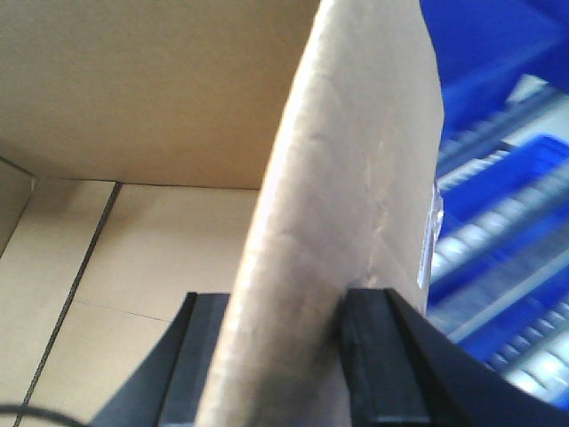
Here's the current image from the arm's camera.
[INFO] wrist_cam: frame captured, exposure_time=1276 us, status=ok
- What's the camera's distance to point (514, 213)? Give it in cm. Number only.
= 54.3
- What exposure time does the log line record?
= 1276 us
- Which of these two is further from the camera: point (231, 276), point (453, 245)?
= point (453, 245)
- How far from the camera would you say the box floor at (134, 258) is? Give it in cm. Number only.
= 38.3
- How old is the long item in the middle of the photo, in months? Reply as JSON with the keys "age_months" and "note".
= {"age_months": null, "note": "The photo can't show how old the item is."}
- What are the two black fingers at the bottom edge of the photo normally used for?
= Gripping and holding objects
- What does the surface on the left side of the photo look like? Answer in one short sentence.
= It is a plain beige, cardboard-like surface with a thin dark line across it.
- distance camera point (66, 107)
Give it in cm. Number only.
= 31.0
